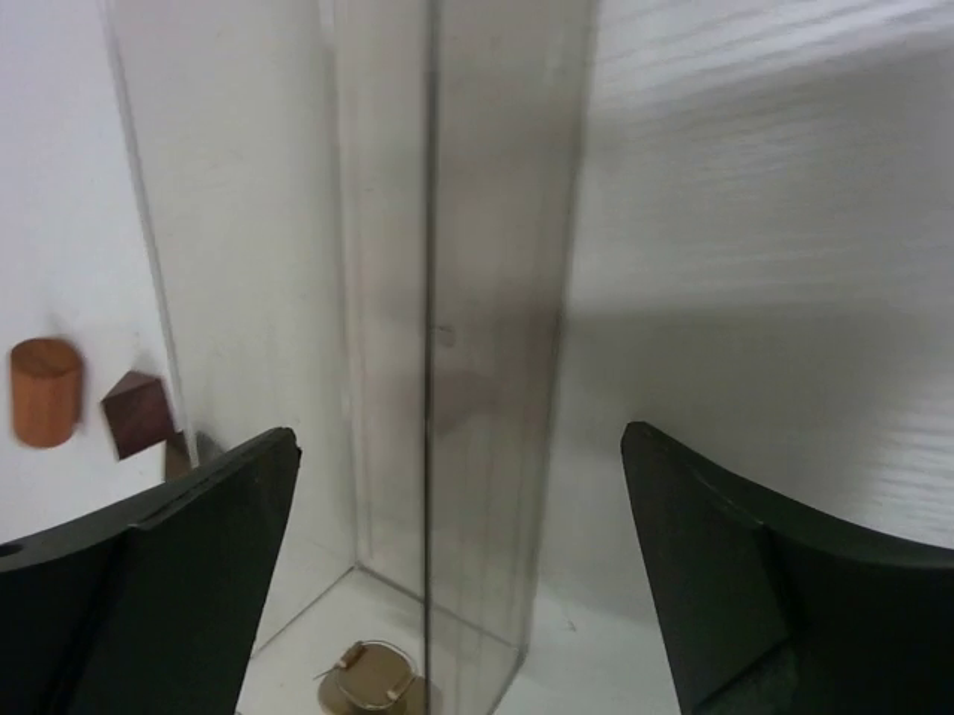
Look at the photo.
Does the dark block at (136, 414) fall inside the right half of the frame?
no
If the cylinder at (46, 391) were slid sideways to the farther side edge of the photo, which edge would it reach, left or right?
right
